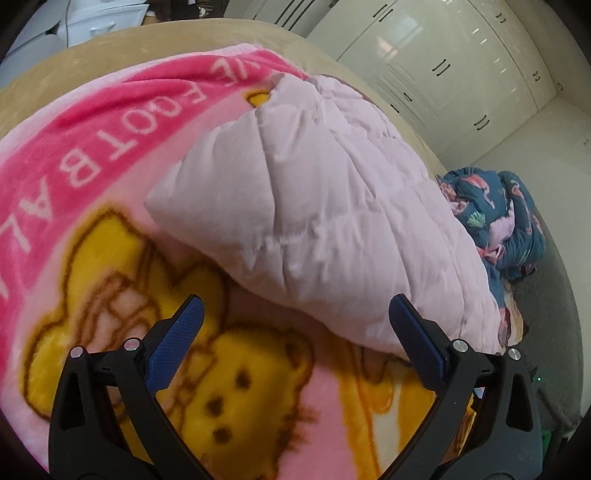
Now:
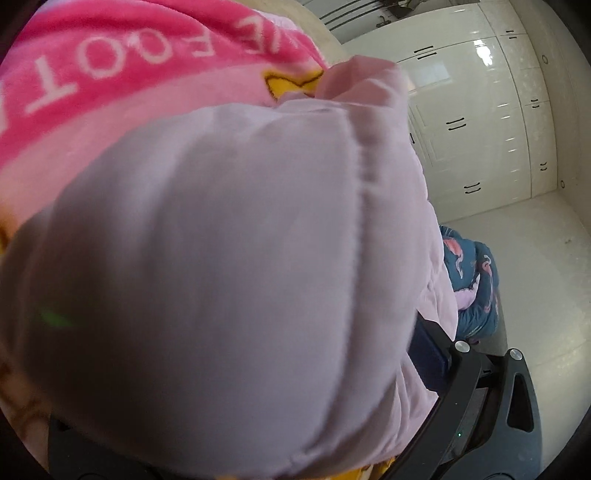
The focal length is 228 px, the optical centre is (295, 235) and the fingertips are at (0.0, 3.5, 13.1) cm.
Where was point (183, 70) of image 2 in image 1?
[192, 114]
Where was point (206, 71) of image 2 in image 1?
[206, 109]
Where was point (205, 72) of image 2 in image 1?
[206, 110]
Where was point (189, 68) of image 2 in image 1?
[195, 111]
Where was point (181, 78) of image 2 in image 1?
[193, 119]
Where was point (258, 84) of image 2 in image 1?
[242, 104]
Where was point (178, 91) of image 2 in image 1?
[196, 127]
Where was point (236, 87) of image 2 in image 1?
[229, 111]
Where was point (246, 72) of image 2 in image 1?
[232, 100]
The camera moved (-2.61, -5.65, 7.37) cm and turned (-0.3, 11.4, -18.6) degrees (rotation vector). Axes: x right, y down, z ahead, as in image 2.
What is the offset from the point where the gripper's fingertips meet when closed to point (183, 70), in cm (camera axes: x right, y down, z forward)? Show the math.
In image 1: (192, 114)
Lens distortion: too large to triangulate
Estimated depth ≈ 11.6 cm
Right of the camera ≈ -8.0 cm
Down from the camera ≈ -11.8 cm
From the fingertips = (right, down, depth) - fingertips = (-8.0, -11.8, 11.6) - (0.0, 3.5, 13.1) = (-8.0, -15.3, -1.5) cm
Between the fingers? no
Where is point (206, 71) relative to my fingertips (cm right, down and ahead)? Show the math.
In image 1: (206, 109)
Lens distortion: too large to triangulate
Estimated depth ≈ 13.5 cm
Right of the camera ≈ -7.0 cm
Down from the camera ≈ -12.9 cm
From the fingertips = (right, down, depth) - fingertips = (-7.0, -12.9, 13.5) - (0.0, 3.5, 13.1) = (-7.0, -16.4, 0.4) cm
Between the fingers? no
